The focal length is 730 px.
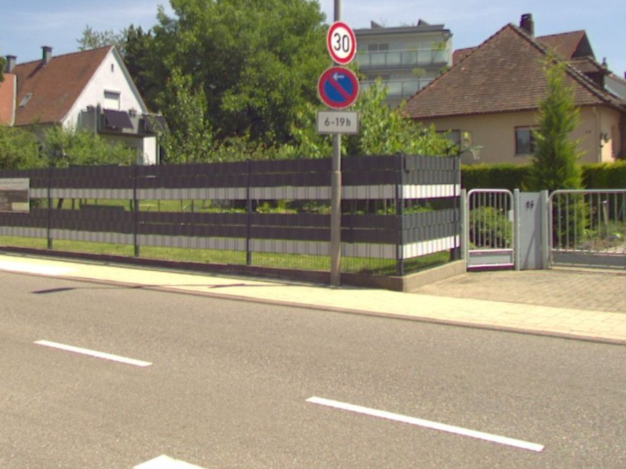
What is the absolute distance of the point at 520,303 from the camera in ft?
30.7

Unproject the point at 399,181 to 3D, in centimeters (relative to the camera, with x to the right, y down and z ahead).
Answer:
(113, -71, 1008)

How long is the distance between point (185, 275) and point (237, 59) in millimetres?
35790

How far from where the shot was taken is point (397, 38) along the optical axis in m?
61.9

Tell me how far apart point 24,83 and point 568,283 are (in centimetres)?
3780

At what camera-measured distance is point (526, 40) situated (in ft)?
111

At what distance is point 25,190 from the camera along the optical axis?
47.2 ft

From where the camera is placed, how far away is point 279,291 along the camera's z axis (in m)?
10.1

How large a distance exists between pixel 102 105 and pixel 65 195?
26234 millimetres

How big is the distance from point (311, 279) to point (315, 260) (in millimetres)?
1734

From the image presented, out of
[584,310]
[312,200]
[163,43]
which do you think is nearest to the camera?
[584,310]

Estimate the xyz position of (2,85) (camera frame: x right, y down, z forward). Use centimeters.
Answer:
(-1057, -491, 2325)

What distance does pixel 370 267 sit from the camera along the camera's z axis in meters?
11.2

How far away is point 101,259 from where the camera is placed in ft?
42.9

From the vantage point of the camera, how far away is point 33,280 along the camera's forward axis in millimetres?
11487

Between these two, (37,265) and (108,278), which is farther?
(37,265)

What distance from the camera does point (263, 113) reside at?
1779 inches

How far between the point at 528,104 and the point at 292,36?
73.4 ft

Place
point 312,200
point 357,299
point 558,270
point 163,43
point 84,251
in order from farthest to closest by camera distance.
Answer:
1. point 163,43
2. point 84,251
3. point 558,270
4. point 312,200
5. point 357,299

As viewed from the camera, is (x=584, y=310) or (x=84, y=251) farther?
(x=84, y=251)

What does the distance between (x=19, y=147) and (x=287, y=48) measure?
30080 mm

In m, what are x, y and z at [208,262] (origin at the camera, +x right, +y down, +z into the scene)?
(-1.75, 0.45, 12.06)

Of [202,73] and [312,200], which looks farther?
[202,73]
